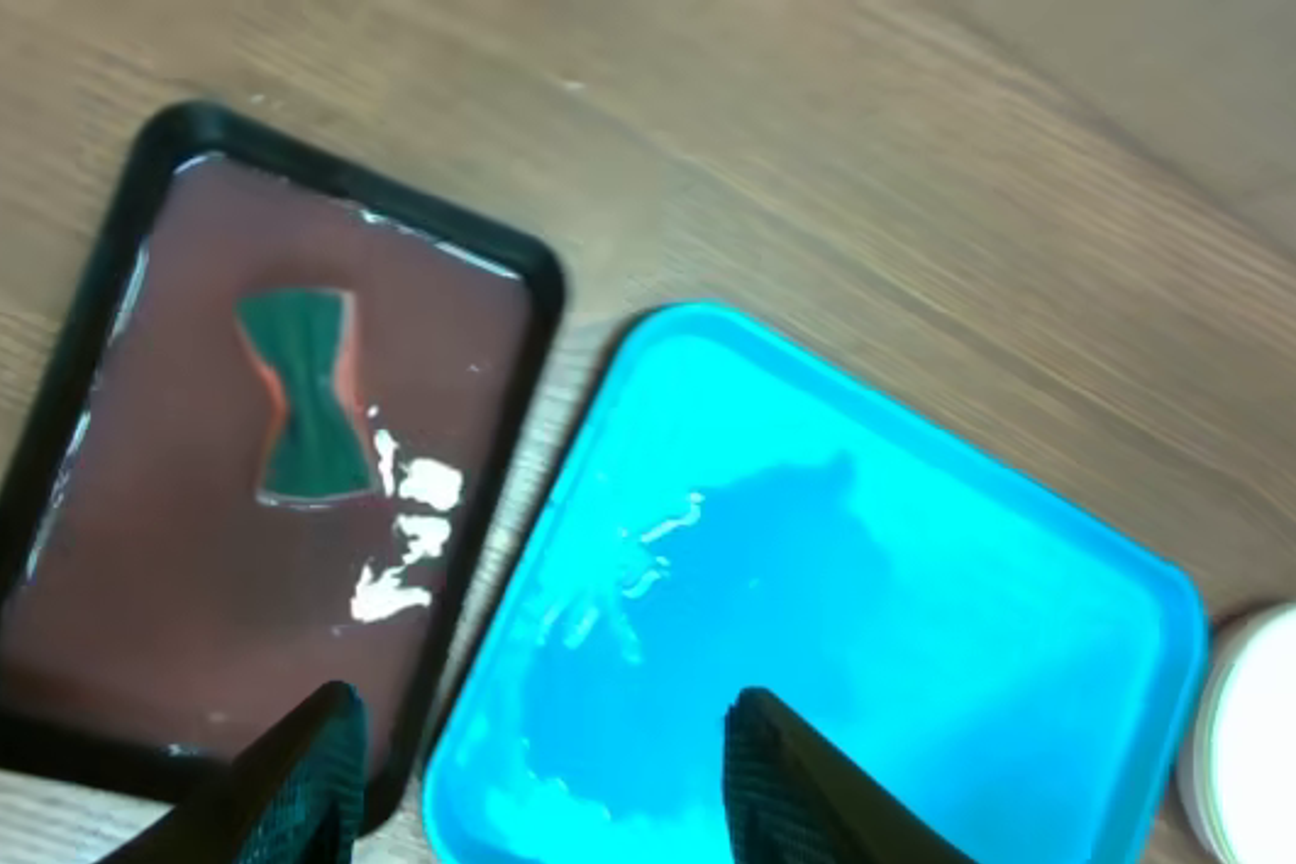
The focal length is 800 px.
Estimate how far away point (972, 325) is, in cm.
45.5
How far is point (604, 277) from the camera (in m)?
0.400
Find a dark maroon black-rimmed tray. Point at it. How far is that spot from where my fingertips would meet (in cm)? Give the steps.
Where the fingertips would meet: pixel (539, 722), depth ≈ 9.5 cm
Dark maroon black-rimmed tray: pixel (130, 586), depth ≈ 33.8 cm
Ahead = object depth − fingertip depth = 33.8 − 9.5 = 24.3 cm
Right of the fingertips ≈ -17.8 cm
Down from the fingertips ≈ 2.8 cm
Straight-line distance = √(ahead² + right² + down²) = √(24.3² + (-17.8)² + 2.8²) = 30.3 cm
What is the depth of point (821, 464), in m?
0.425
